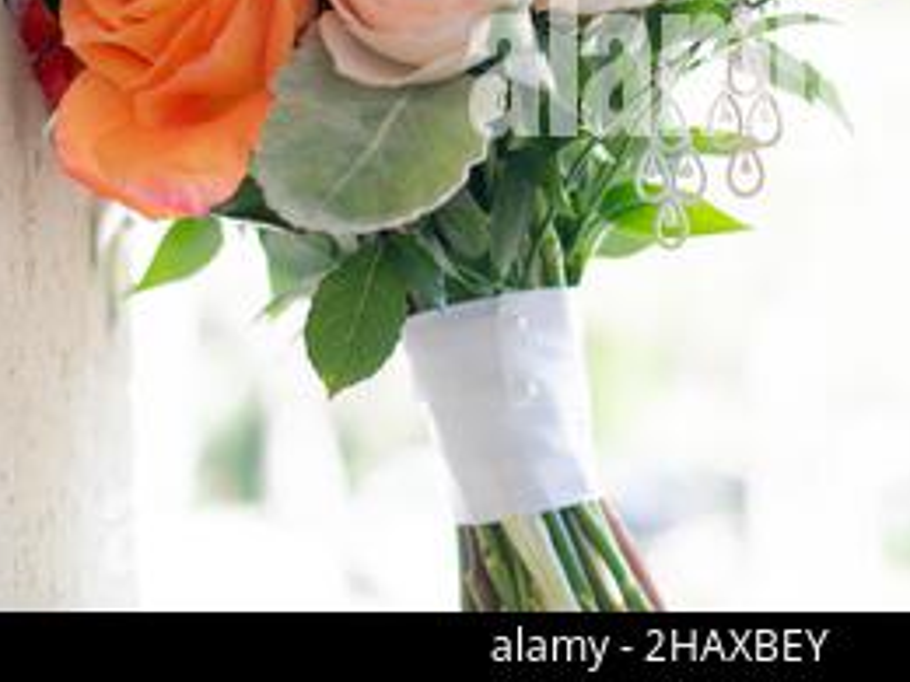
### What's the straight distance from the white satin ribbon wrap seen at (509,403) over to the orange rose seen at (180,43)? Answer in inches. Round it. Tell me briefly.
About 8 in, straight-line.

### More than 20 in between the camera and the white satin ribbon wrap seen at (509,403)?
yep

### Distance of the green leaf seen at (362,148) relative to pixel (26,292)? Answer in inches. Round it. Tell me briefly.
They're about 8 in apart.

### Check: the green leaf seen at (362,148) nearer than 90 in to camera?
yep

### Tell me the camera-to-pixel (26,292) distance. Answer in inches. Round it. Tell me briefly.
48 in, roughly.

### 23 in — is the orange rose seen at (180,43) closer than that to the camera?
nope

